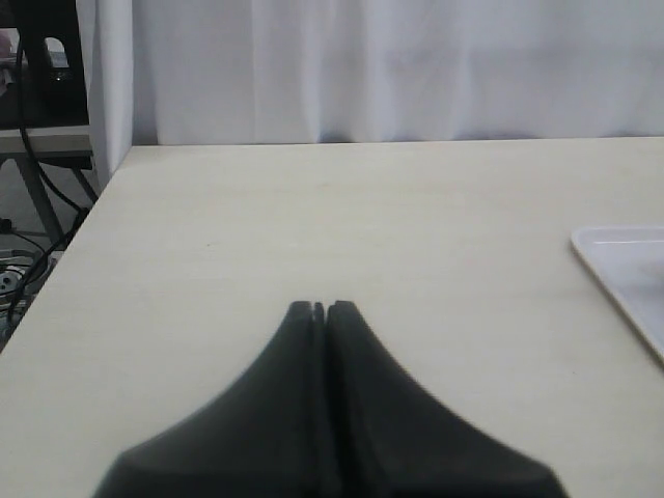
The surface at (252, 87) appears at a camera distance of 0.653m.
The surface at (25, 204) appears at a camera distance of 1.954m.
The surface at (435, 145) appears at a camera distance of 0.695m.
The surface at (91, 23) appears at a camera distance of 0.588m.
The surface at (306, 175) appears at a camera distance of 0.620m.
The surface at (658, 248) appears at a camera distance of 0.496m.
